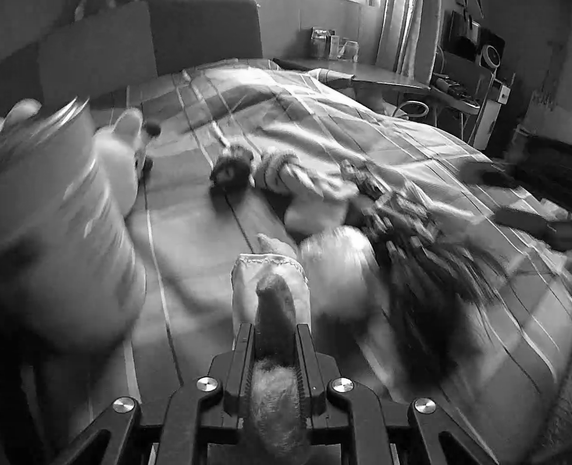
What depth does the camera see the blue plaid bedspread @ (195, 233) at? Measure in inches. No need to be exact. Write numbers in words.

ten inches

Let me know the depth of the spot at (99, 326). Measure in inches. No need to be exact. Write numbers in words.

six inches

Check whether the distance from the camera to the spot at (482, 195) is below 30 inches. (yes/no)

yes

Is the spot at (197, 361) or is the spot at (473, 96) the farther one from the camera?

the spot at (473, 96)

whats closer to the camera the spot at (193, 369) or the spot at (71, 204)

the spot at (71, 204)

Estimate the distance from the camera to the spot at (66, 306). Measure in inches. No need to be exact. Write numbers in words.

five inches

